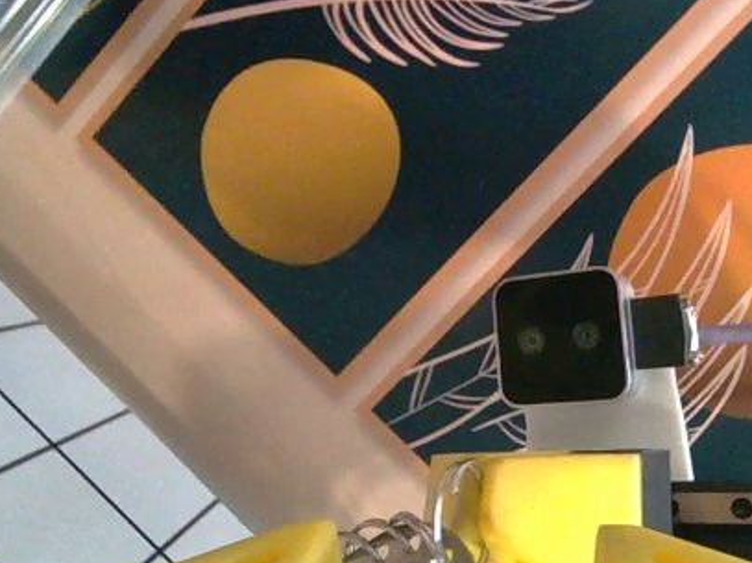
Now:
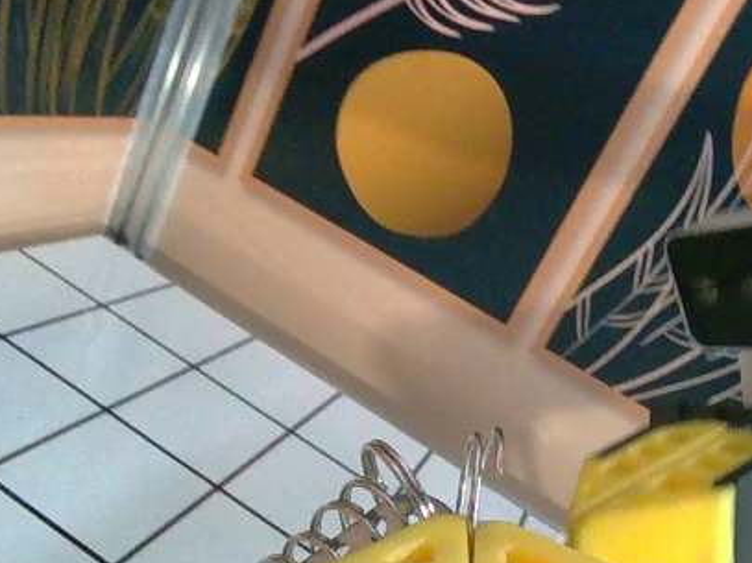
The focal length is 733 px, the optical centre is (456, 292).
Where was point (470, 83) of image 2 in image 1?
[367, 113]
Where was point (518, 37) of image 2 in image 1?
[429, 82]
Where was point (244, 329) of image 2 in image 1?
[30, 309]
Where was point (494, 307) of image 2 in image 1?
[328, 354]
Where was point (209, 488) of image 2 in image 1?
out of view
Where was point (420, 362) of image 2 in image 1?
[230, 395]
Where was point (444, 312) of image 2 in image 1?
[273, 346]
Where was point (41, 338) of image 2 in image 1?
out of view
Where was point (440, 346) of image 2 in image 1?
[258, 382]
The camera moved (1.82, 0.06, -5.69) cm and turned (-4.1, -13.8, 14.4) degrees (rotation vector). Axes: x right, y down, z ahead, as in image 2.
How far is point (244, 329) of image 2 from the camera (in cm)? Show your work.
Same point in image 1: (30, 309)
Lens distortion: small
Without the rotation = (30, 309) rotated by (4.1, 13.8, -14.4) degrees = (249, 332)
Disparity in x = 249 - 244 = 5 px, too small to triangulate
Depth ≈ 70.2 cm
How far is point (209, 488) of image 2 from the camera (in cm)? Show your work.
Same point in image 1: out of view, so can't triangulate
Depth ≈ 49.8 cm
